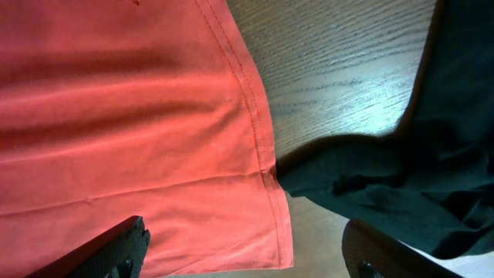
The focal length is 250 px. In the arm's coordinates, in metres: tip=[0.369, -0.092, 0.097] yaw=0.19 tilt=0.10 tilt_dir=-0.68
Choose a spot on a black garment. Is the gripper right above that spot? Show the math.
Black garment: at (407, 181)
Spot straight below the gripper: (236, 117)
Offset right in the image ≈ 0.128 m
Offset up in the image ≈ -0.042 m
Image right, in the arm's axes = (cos(yaw), sin(yaw)) = (cos(0.19), sin(0.19)) = (0.982, 0.189)
Image up, in the arm's axes = (-sin(yaw), cos(yaw)) = (-0.189, 0.982)
Move = offset right × image right + offset up × image up = 0.128 × (0.982, 0.189) + (-0.042) × (-0.189, 0.982) = (0.134, -0.017) m
Goal = tip + move = (0.369, -0.092) + (0.134, -0.017) = (0.503, -0.109) m
Distance to move = √(0.134² + (-0.017)²) = 0.135 m
Lined up (within 0.02 m)? 0.135 ≥ 0.02, so no
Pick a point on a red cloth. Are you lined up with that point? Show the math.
Red cloth: at (136, 131)
Spot straight below the gripper: (236, 117)
Offset right in the image ≈ -0.075 m
Offset up in the image ≈ -0.010 m
Image right, in the arm's axes = (cos(yaw), sin(yaw)) = (cos(0.19), sin(0.19)) = (0.982, 0.189)
Image up, in the arm's axes = (-sin(yaw), cos(yaw)) = (-0.189, 0.982)
Move = offset right × image right + offset up × image up = -0.075 × (0.982, 0.189) + (-0.010) × (-0.189, 0.982) = (-0.072, -0.024) m
Goal = tip + move = (0.369, -0.092) + (-0.072, -0.024) = (0.297, -0.116) m
Distance to move = √((-0.072)² + (-0.024)²) = 0.076 m
Lined up (within 0.02 m)? 0.076 ≥ 0.02, so no
